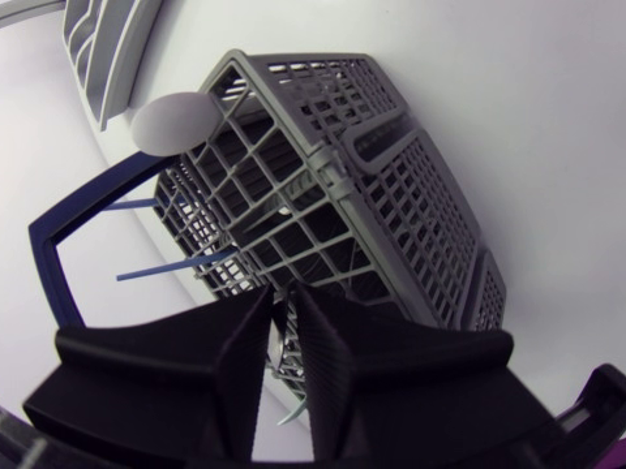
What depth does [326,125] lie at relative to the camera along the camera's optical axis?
10.8 centimetres

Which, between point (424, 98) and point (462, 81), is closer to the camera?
point (462, 81)

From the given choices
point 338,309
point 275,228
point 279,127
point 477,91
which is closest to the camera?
point 338,309

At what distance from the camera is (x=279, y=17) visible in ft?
0.61

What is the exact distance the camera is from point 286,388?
0.57m

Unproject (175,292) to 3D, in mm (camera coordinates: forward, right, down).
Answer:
(615, -310, 138)

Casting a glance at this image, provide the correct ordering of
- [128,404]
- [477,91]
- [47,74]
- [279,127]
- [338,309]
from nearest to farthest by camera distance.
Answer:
[128,404] → [338,309] → [279,127] → [477,91] → [47,74]

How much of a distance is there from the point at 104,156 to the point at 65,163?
11.1 cm

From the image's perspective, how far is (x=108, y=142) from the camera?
0.51m

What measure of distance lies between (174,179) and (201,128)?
5.5cm

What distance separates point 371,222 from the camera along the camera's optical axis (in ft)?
0.33

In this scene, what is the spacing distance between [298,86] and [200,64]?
222 millimetres

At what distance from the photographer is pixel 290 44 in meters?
0.20

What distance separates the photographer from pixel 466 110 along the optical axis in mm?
156

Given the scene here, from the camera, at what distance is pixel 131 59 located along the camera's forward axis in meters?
0.28

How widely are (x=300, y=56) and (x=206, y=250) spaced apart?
0.12 metres

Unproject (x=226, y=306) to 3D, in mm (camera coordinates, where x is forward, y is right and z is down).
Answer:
(75, -23, 20)

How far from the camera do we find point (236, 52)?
8.8cm

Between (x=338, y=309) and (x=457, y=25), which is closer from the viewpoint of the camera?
(x=338, y=309)

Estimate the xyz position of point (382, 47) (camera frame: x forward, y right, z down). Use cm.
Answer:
(16.3, 4.9, -12.1)

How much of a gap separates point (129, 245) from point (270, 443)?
598 millimetres

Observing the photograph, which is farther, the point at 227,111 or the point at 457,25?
the point at 457,25
